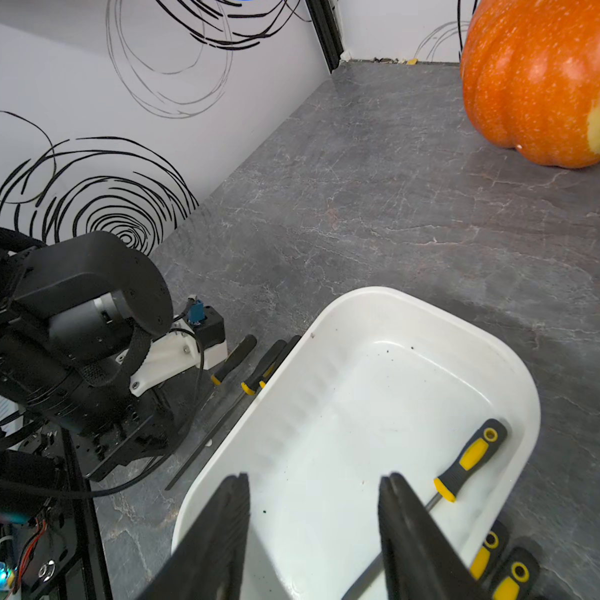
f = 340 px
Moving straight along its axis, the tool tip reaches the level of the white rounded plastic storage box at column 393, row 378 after 170 millimetres.
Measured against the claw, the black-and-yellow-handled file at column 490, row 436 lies right.
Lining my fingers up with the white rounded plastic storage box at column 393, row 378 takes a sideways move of 68 millimetres to the right.
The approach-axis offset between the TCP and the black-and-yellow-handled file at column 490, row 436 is 108 millimetres.
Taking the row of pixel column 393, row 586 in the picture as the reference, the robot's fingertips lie above it.
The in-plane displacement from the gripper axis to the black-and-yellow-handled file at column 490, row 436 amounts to 123 millimetres to the right and 97 millimetres down.
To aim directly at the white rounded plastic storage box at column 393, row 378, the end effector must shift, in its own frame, down.
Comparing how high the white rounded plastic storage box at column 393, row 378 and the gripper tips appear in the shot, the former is higher.
